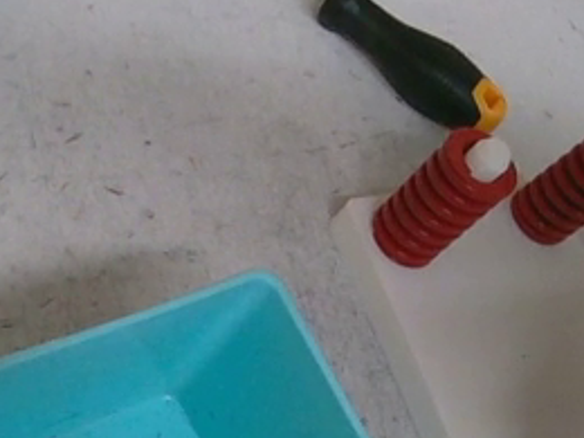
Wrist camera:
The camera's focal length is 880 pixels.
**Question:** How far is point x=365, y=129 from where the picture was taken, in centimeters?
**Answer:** 40.8

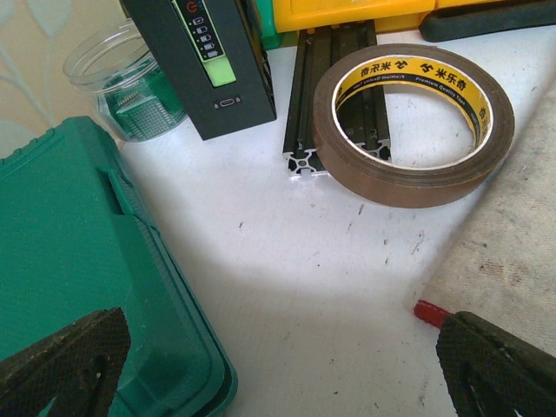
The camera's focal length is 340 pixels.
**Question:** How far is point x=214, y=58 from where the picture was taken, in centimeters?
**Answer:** 20.4

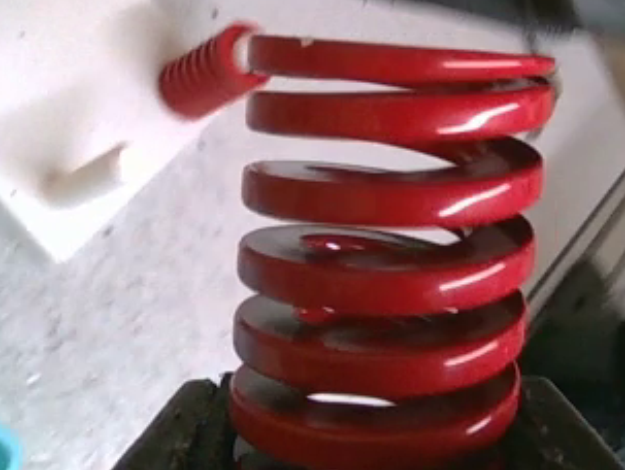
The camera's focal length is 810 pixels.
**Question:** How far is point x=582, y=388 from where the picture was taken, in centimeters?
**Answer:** 44.4

